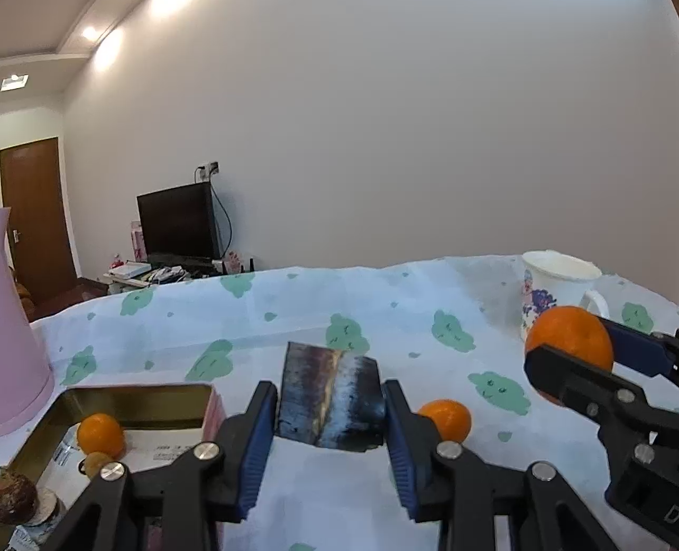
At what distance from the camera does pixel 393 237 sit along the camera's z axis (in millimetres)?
1348

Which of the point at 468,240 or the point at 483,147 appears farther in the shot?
the point at 468,240

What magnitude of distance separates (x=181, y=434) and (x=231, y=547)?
0.351 feet

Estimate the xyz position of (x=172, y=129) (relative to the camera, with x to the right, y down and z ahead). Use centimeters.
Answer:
(-106.0, -97.9, 174.4)

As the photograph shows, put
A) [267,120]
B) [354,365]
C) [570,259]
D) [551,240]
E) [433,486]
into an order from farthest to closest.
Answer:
1. [267,120]
2. [551,240]
3. [570,259]
4. [354,365]
5. [433,486]

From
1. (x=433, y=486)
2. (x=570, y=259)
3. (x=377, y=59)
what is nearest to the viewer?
(x=433, y=486)

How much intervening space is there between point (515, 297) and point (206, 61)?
198.6cm

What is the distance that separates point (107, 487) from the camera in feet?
0.16

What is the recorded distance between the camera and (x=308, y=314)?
0.36 meters

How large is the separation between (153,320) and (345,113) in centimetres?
123.9

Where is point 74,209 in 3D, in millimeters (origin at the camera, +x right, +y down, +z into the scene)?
(-3050, -869, 2777)

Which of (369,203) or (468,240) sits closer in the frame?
(468,240)

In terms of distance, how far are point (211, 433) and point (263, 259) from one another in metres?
1.56

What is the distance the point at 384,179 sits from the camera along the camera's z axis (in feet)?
4.25

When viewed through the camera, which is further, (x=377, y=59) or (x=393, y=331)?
(x=377, y=59)

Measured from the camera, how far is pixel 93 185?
95.50 inches

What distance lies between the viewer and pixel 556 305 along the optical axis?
10.86 inches

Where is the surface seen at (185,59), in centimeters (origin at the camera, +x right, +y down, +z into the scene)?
(-95.1, -141.4, 155.1)

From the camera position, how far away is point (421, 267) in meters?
0.41

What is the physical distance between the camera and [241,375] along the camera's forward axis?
0.943ft

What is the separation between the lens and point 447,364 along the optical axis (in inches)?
11.64

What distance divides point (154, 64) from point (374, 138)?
1.80m

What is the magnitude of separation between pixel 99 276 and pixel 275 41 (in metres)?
2.96
